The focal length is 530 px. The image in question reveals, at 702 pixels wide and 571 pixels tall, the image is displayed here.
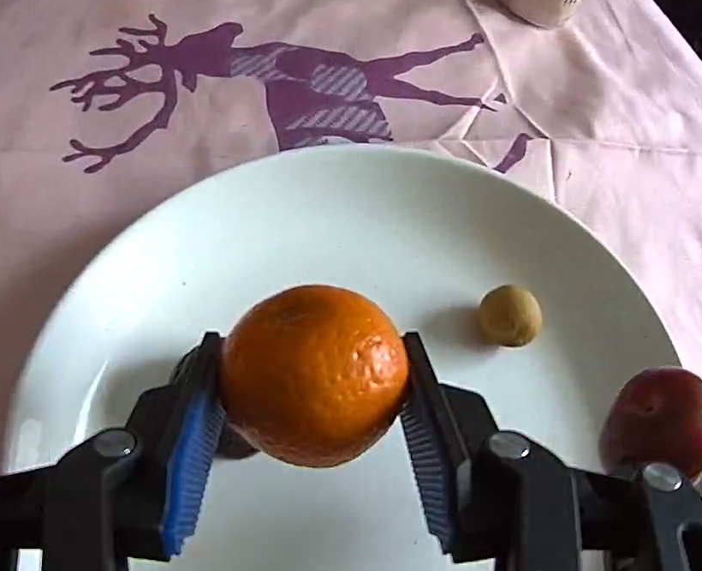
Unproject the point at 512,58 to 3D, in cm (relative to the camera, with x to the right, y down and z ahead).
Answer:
(10.2, -13.6, 29.3)

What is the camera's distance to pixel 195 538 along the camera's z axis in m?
0.157

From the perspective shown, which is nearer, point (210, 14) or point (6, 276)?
point (6, 276)

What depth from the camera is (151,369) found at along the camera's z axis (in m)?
0.172

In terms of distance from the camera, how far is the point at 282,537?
0.539 ft

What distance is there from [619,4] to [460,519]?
43.9 centimetres

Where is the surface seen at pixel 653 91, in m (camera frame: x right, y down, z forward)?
(0.218, -0.128, 0.310)

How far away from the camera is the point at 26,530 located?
6.7 centimetres

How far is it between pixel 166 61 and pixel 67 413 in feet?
0.590

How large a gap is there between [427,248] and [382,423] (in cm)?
11.7

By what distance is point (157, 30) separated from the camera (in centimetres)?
24.6

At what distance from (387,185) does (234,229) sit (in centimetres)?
6.2

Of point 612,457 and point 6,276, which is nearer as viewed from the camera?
point 612,457

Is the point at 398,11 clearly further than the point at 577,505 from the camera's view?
Yes

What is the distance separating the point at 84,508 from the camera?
0.211 feet

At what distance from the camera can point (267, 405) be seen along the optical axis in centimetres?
9.7

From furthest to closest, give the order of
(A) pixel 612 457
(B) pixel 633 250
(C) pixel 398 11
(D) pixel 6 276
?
1. (C) pixel 398 11
2. (B) pixel 633 250
3. (D) pixel 6 276
4. (A) pixel 612 457

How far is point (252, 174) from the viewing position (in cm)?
18.4

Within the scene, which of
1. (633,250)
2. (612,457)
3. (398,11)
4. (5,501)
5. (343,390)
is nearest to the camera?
(5,501)

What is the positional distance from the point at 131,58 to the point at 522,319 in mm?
222

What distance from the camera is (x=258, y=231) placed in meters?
0.190

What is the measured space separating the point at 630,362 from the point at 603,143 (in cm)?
13.2

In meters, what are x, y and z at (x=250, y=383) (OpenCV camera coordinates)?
(-0.019, 0.019, 0.099)
